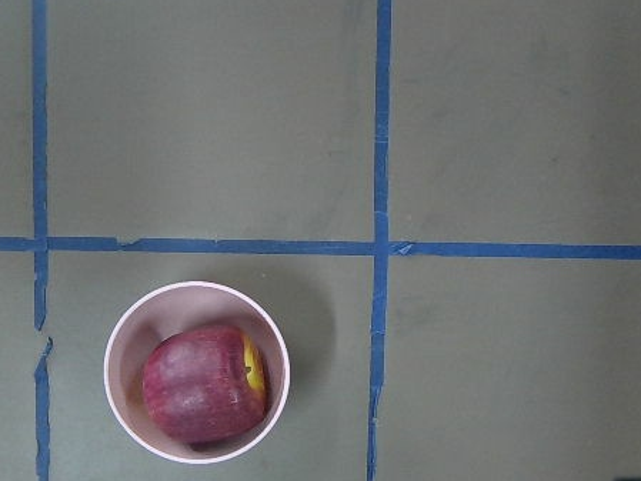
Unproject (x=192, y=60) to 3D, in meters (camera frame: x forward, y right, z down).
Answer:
(0.477, -0.090, -0.127)

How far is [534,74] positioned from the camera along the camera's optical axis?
1.530 ft

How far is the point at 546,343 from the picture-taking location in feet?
1.56

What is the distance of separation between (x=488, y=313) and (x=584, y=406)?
0.327 ft

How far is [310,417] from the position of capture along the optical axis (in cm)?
48.7

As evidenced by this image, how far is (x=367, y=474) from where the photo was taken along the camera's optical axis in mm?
486

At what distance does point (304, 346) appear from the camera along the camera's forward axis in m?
0.48

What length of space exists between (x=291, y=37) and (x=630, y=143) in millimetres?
252

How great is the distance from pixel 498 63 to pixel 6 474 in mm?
468

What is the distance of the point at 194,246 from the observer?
19.06 inches

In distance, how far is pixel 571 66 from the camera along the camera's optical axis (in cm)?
46.5

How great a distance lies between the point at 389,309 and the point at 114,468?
0.23m

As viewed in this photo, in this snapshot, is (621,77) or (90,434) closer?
(621,77)

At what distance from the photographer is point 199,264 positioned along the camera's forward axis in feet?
1.59

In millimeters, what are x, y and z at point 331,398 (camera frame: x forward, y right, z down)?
(485, 8, 117)

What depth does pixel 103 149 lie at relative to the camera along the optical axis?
0.48 m

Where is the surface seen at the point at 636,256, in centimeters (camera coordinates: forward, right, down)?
(46.9, 22.9, 1.1)

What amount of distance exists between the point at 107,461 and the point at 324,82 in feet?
1.05

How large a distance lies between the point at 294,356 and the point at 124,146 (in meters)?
0.19
